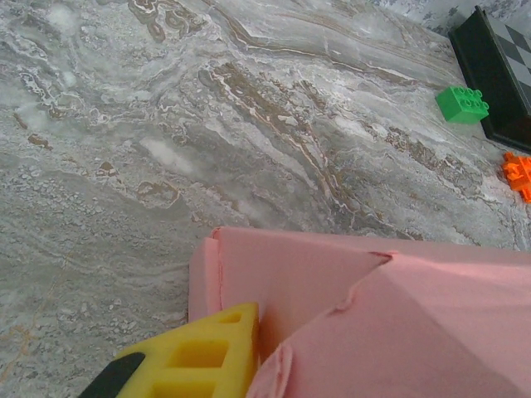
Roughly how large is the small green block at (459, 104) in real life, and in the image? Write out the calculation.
Physical span: about 5.2 cm
Edges: (438, 103), (488, 107)
Apparent span = sqrt((488 - 438)^2 + (107 - 103)^2) = 50 px
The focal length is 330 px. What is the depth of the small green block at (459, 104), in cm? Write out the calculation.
Depth = focal length * physical span / apparent span = 330 * 5.2 / 50 = 34.3 cm
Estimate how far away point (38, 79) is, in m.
0.18
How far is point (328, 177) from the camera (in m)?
0.24
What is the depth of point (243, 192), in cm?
20.3
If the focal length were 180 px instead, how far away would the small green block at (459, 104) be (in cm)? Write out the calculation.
Depth = focal length * physical span / apparent span = 180 * 5.2 / 50 = 18.7 cm
